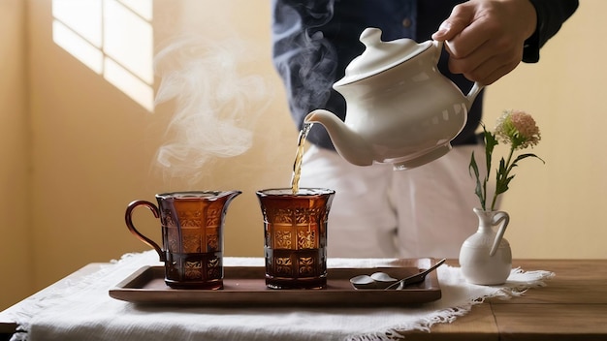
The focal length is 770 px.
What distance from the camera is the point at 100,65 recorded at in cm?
317

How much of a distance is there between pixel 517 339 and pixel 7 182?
2.48 m

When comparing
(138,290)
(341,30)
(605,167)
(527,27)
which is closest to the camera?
(138,290)

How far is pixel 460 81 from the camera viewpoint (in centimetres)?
176

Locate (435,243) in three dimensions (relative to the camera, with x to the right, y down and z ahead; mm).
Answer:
(320, 177, 1868)

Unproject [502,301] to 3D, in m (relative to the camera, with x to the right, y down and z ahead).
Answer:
(0.29, 0.19, 1.12)

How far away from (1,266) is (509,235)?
2029mm

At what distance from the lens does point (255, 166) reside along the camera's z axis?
3254 millimetres

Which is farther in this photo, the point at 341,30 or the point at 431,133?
the point at 341,30

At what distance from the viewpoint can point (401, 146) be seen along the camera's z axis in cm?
113

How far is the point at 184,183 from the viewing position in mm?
3234

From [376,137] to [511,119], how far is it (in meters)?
0.25

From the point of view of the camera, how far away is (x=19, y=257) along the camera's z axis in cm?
308

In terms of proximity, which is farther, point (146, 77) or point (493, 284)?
point (146, 77)

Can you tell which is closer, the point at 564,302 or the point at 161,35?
the point at 564,302

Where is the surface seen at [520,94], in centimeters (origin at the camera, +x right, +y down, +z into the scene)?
(89, -31, 317)

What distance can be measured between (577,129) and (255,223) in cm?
137

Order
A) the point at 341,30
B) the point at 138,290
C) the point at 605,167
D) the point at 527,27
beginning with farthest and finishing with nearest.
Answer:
1. the point at 605,167
2. the point at 341,30
3. the point at 527,27
4. the point at 138,290

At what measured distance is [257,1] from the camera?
3184 mm

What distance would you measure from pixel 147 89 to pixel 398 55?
86.1 inches

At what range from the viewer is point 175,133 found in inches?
132

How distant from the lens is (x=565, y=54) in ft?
10.4

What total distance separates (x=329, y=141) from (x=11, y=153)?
173 cm
